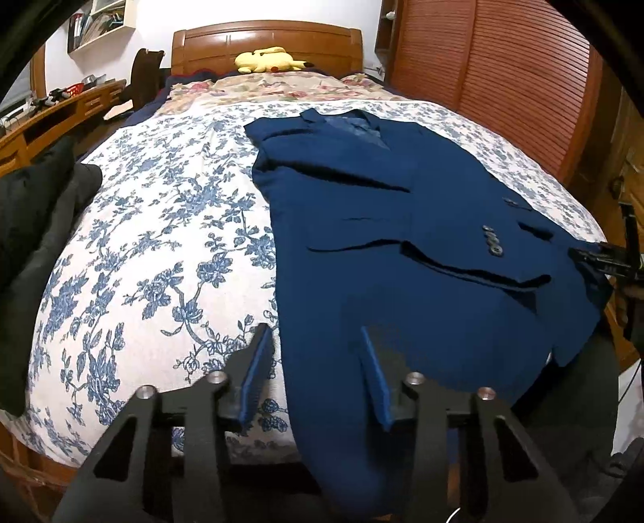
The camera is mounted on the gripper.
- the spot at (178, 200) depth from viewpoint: 0.25 m.
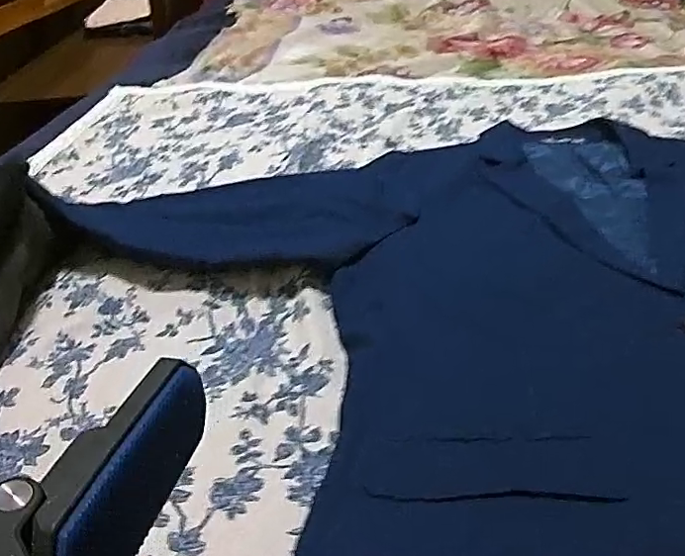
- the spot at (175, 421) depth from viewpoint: 0.11 m.
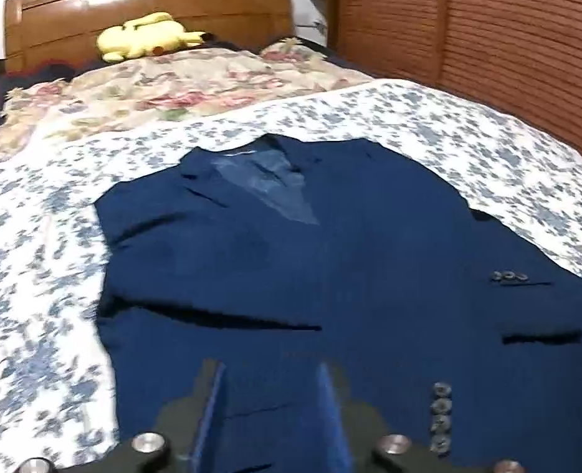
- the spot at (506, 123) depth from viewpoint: 0.72 m.
